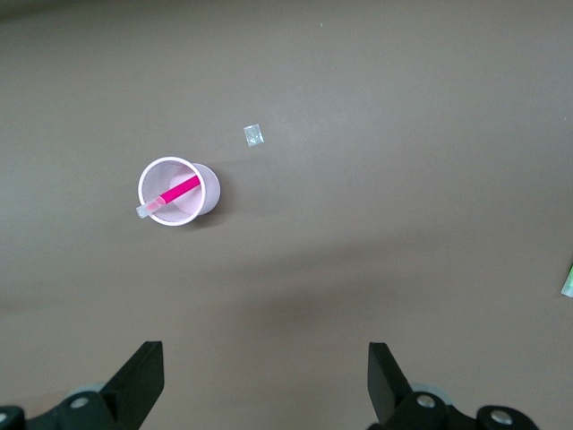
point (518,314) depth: 54 centimetres
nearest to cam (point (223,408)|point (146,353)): point (146,353)
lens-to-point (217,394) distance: 58 centimetres
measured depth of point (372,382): 14 centimetres
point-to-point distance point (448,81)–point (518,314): 38 centimetres
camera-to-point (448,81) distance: 51 centimetres
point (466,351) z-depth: 55 centimetres
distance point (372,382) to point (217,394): 52 centimetres
